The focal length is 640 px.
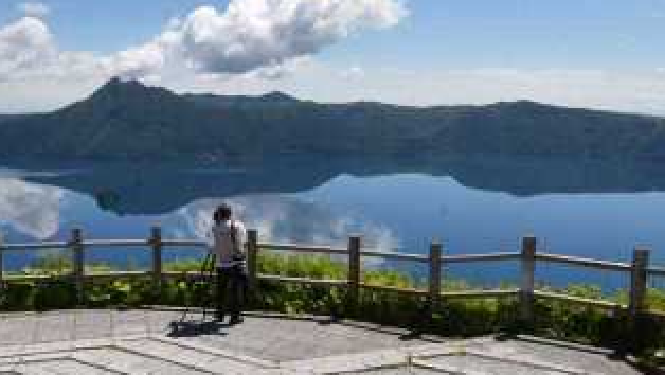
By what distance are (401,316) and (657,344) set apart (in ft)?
12.8

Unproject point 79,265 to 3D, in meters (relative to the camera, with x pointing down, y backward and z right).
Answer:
(1.68, -13.01, -5.37)

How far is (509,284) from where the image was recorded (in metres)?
12.4

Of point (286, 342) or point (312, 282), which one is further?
point (312, 282)

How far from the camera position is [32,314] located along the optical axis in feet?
40.3

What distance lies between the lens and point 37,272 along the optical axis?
44.4 feet

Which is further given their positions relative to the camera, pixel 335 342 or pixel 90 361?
pixel 335 342

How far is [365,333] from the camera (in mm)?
10969

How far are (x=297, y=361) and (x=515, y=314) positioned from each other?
13.8 feet

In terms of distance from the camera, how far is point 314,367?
8656 mm

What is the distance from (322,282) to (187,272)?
9.95ft

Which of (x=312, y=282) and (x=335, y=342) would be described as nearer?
(x=335, y=342)

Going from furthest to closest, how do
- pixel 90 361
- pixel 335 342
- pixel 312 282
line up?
pixel 312 282, pixel 335 342, pixel 90 361

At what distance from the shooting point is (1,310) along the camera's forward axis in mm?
12748

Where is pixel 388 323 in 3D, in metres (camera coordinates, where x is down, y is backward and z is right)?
(2.46, -11.67, 0.96)

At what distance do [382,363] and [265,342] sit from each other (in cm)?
228

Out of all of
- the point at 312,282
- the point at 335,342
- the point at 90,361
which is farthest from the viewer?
the point at 312,282

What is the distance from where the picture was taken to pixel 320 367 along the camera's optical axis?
28.4ft

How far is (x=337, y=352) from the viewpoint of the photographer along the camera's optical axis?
32.0 feet

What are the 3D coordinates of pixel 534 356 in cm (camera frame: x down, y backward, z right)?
(247, -962, 287)

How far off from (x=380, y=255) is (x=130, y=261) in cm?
599

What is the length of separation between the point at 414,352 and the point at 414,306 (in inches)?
95.4

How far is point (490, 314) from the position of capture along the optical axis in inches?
443
